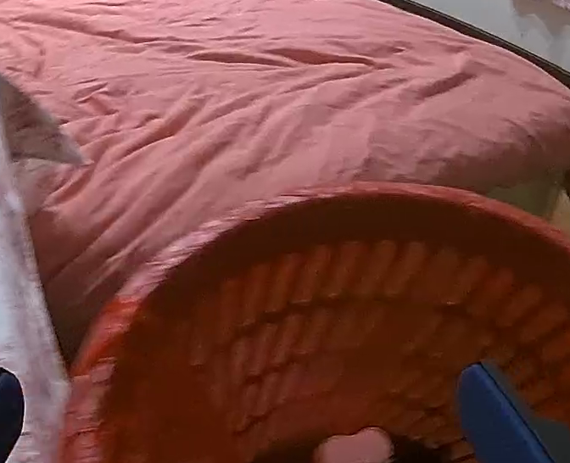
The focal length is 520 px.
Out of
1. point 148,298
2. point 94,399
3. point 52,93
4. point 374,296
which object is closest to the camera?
point 94,399

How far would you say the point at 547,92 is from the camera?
3.282 ft

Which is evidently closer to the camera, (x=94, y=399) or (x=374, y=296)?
(x=94, y=399)

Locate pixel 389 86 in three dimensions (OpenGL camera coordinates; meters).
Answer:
(0.201, 0.271, -0.954)

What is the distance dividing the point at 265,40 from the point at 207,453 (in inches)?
41.95

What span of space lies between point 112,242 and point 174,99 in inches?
15.29

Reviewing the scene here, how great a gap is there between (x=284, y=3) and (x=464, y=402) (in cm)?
145.4

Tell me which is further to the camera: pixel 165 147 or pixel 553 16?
pixel 553 16

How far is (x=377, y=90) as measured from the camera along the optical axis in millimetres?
938

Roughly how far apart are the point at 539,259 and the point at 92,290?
501 millimetres

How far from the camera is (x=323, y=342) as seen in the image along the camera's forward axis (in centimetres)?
34.3

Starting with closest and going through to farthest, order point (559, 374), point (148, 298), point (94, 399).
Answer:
point (94, 399), point (148, 298), point (559, 374)

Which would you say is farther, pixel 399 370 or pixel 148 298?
pixel 399 370

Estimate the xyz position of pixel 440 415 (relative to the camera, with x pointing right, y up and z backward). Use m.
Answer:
(0.114, -0.133, -0.353)

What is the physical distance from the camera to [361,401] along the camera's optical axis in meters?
0.373

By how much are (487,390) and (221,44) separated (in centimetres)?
116.4

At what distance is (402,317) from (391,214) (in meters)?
0.076

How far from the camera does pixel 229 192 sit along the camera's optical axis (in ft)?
2.297

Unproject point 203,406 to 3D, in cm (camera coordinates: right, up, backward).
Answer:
(-4.5, -9.9, -28.3)

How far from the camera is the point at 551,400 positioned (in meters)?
0.269

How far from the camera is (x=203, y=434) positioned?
0.266 metres

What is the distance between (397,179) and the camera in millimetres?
766

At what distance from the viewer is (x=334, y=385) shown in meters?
0.365
